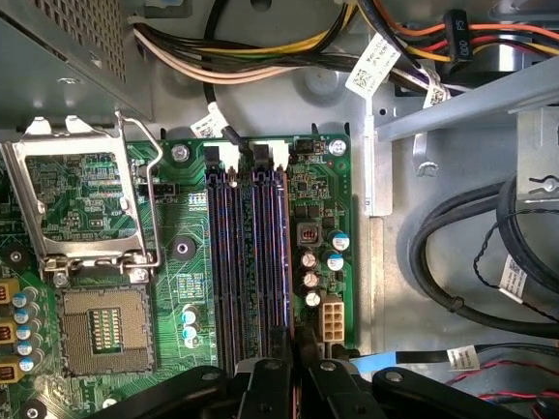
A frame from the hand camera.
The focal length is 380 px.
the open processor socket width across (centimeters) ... 4.1
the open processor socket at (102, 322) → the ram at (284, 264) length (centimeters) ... 9.0
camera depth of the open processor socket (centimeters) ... 17.7
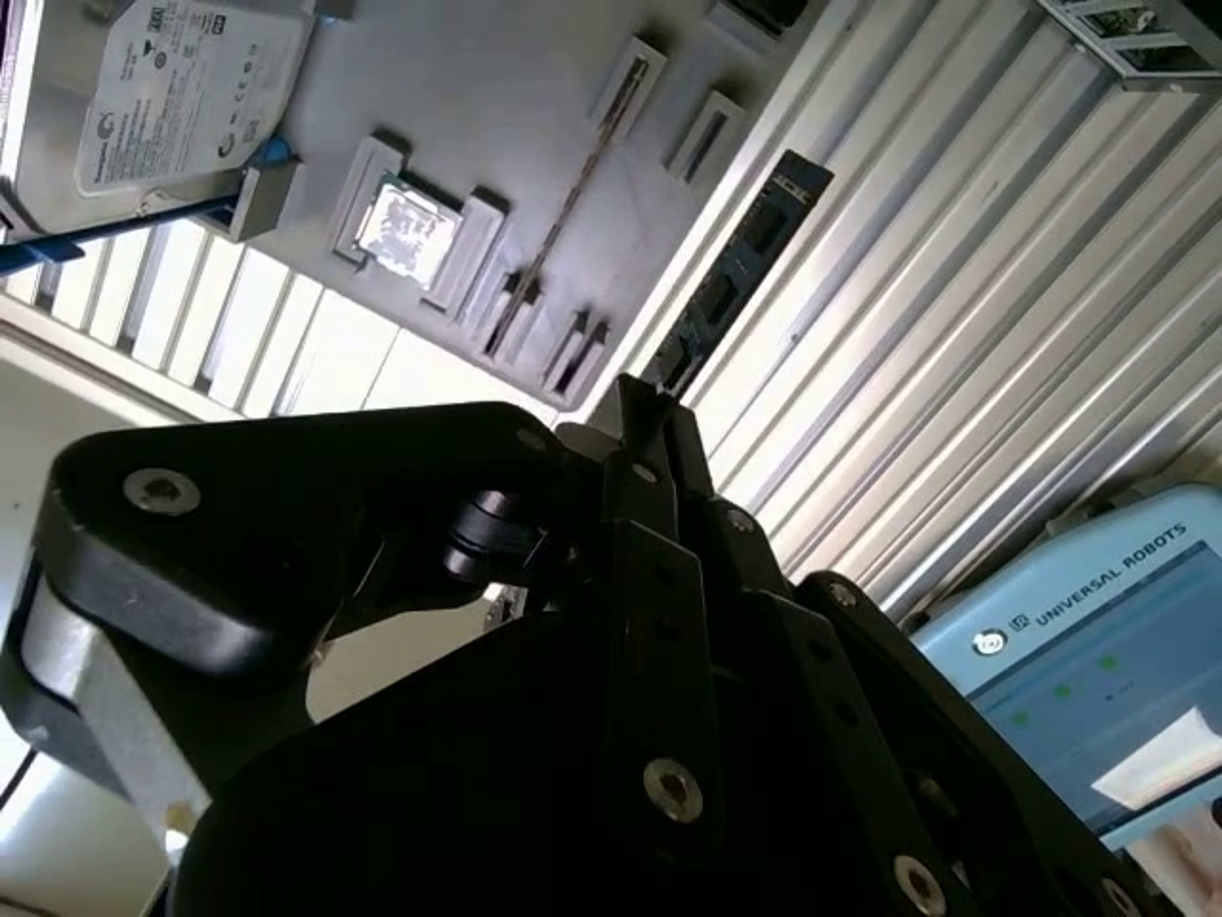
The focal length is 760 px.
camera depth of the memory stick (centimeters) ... 14.7
